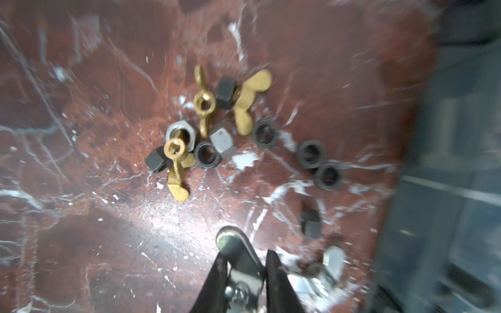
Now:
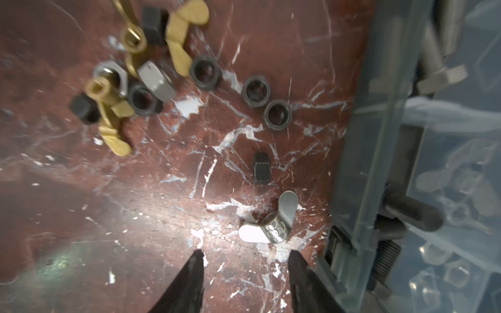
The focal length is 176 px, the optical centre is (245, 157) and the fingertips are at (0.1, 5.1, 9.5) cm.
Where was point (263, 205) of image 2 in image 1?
[308, 255]
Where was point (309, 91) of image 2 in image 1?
[358, 153]
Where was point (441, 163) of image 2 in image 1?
[485, 237]
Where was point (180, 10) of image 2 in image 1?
[248, 81]
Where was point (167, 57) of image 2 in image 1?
[230, 117]
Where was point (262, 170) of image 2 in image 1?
[316, 230]
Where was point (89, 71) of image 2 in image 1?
[158, 124]
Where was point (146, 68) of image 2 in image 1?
[218, 133]
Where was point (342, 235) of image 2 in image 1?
[392, 301]
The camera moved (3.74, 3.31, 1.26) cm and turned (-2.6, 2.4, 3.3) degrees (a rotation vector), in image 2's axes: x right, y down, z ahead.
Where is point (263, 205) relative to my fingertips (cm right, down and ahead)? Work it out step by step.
Same point in image 1: (308, 255)
Lens distortion: small
Corrected for the turn = (308, 255) rotated by (2.6, -2.4, -3.3) degrees = (304, 240)
Shift in x = 304 - 263 = 41 px
Pixels from centre = 304 - 245 = 59 px
Depth = (focal length * move right - pixels from centre * move ahead) / shift = (176 * 3.74 - 59 * 1.26) / 41 = (658.24 - 74.34) / 41 = 583.9 / 41 = 14.2 cm
Right of the camera: about 1.5 cm
Down from the camera: about 3.6 cm
Offset = (right, down, depth) - fingertips = (1.5, 3.6, 14.2) - (0.1, 5.1, 9.5) = (1.4, -1.5, 4.7) cm
Between the fingers? no
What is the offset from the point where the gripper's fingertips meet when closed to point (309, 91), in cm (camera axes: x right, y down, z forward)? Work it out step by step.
Same point in image 1: (358, 153)
Lens distortion: small, but non-square pixels can throw off triangulation
Depth: about 13.8 cm
Right of the camera: about 5.0 cm
Down from the camera: about -4.8 cm
Offset = (right, down, depth) - fingertips = (5.0, -4.8, 13.8) - (0.1, 5.1, 9.5) = (4.9, -9.9, 4.3) cm
Between the fingers? no
